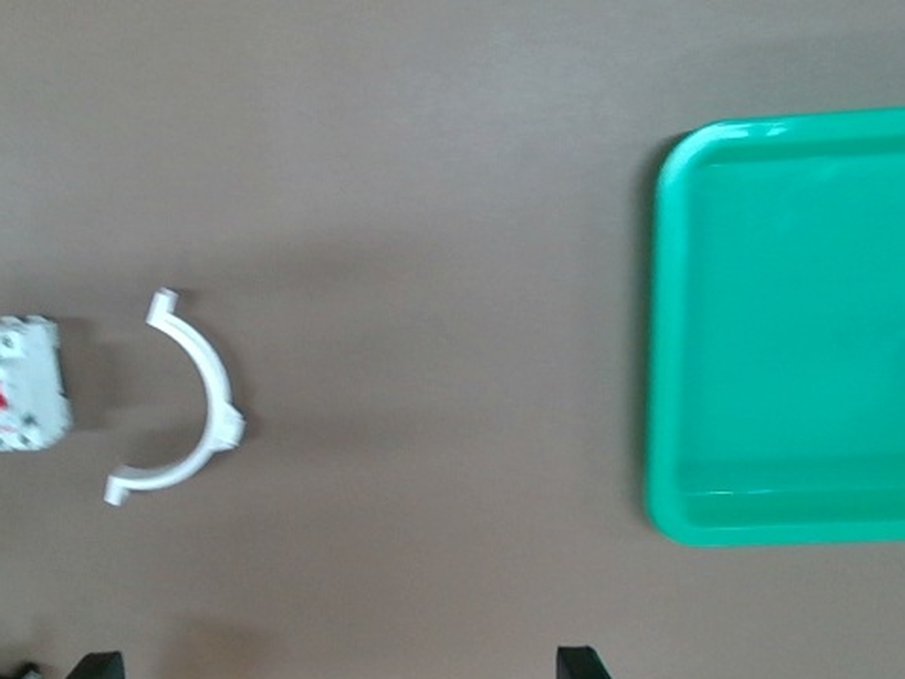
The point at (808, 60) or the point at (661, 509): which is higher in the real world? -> the point at (661, 509)
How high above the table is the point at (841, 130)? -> 2.8 cm
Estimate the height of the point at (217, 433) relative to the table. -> 1.9 cm
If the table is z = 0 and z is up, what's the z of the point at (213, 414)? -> 1.9 cm
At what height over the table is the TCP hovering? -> 32.5 cm
